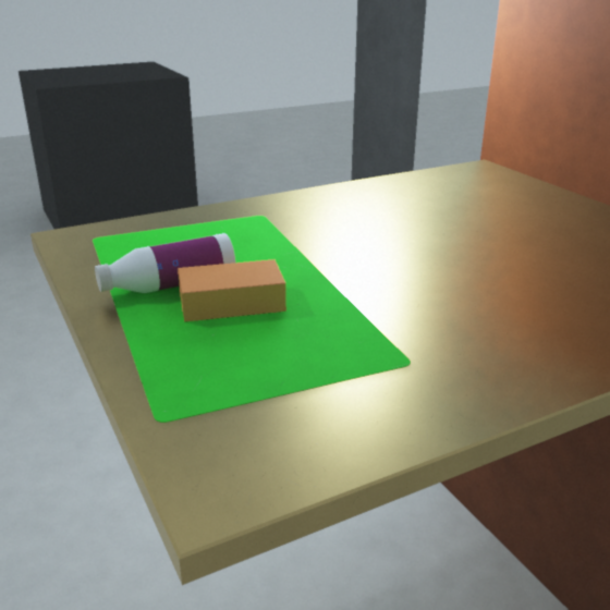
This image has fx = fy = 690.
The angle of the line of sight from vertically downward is 62 deg.
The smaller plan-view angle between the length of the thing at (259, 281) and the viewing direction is 77 deg.
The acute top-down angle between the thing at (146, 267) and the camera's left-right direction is 27 deg.
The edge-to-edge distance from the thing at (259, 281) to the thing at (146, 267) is 0.5 cm.
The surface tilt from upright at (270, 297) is 0 deg.
